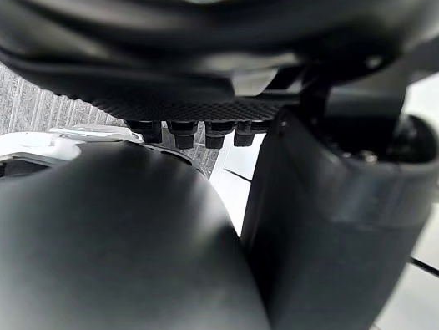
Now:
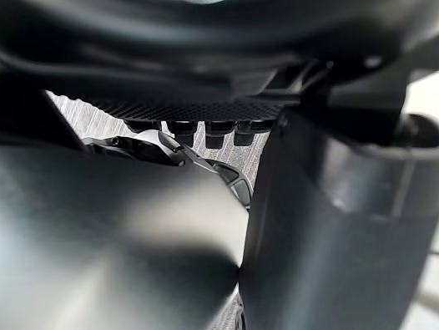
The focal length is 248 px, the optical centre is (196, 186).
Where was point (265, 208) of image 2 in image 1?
on the gripper
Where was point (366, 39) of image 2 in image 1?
on the gripper
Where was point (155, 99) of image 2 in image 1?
on the gripper
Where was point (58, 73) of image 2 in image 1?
on the gripper
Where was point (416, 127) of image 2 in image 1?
on the gripper
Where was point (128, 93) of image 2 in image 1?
on the gripper
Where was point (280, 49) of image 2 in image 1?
on the gripper
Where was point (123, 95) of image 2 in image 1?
on the gripper
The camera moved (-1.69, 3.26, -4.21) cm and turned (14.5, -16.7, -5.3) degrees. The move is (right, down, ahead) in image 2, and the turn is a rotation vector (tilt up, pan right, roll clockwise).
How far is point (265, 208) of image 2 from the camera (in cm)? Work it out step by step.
Same point in image 1: it moves with the camera, so can't triangulate
Estimated depth ≈ 6.5 cm
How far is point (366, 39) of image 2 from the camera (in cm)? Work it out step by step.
Same point in image 1: it moves with the camera, so can't triangulate
Estimated depth ≈ 4.5 cm
